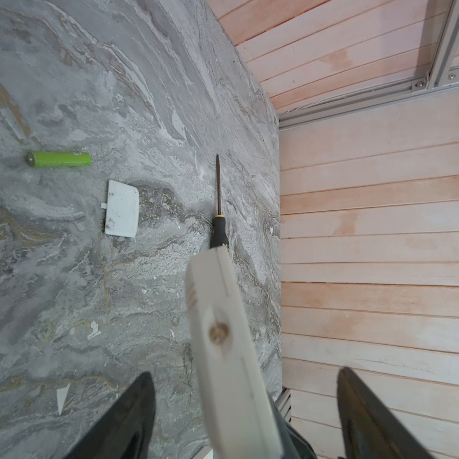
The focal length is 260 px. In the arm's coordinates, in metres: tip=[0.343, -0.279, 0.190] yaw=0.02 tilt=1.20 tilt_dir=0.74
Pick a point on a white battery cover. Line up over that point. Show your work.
White battery cover: at (122, 214)
Going straight down, the gripper lands at: (6, 344)
Error right in the picture ≈ 0.073 m
Error up in the picture ≈ 0.100 m
Picture right, in the arm's axes = (cos(yaw), sin(yaw)) = (cos(0.02), sin(0.02)) = (1.000, 0.020)
Picture up, in the arm's axes = (-sin(yaw), cos(yaw)) = (-0.020, 1.000)
Move = error right × picture right + error up × picture up = 0.073 × (1.000, 0.020) + 0.100 × (-0.020, 1.000) = (0.071, 0.101) m
New position = tip + move = (0.343, -0.279) + (0.071, 0.101) = (0.414, -0.178) m
Length of the move = √(0.071² + 0.101²) = 0.123 m
Lined up already (within 0.02 m)? 0.123 ≥ 0.02, so no
